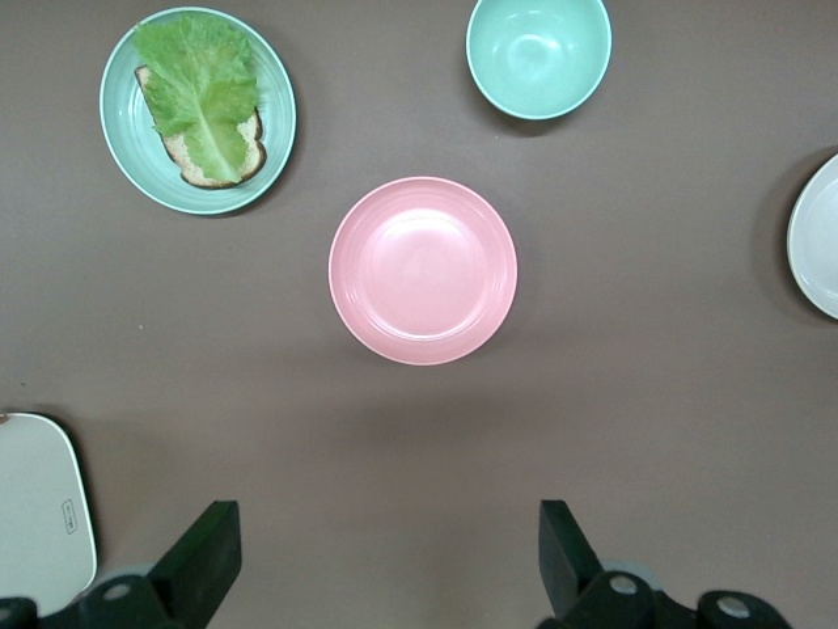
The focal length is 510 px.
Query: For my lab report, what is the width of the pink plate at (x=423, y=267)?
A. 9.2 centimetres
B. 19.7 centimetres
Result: B
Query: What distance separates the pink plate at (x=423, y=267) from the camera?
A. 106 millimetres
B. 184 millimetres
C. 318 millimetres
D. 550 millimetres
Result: D
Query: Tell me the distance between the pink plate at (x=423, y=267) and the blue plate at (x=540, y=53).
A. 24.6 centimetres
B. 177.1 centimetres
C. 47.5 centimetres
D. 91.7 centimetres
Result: A
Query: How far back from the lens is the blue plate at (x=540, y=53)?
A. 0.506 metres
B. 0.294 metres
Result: A
